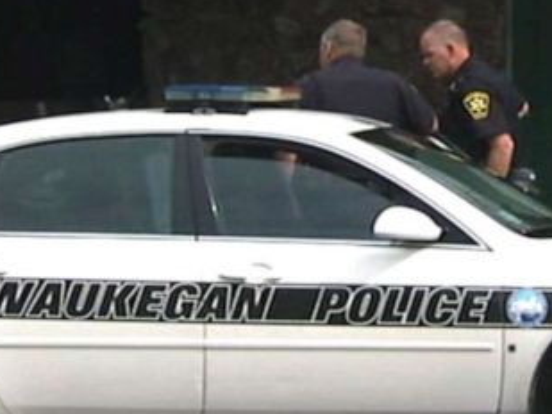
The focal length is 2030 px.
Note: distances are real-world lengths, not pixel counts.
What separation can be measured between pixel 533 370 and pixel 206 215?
1355 millimetres

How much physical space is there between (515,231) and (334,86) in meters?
2.44

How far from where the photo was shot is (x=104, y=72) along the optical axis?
81.9ft

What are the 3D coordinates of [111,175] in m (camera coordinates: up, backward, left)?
(0.12, -7.79, 0.62)

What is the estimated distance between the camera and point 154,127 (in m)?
7.83

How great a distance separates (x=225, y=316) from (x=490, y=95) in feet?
10.4

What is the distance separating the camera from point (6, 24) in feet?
79.0

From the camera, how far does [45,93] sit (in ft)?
80.1

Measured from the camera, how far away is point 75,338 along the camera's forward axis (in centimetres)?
754

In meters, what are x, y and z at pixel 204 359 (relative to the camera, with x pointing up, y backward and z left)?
(-0.56, -7.49, 0.26)

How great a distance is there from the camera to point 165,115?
7927 mm

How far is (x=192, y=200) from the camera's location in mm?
7679

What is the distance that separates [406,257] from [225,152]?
84 centimetres

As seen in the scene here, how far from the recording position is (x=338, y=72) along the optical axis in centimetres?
990

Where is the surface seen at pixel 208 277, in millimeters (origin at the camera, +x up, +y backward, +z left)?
(-259, -7498, 248)

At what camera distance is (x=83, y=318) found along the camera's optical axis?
24.8 ft
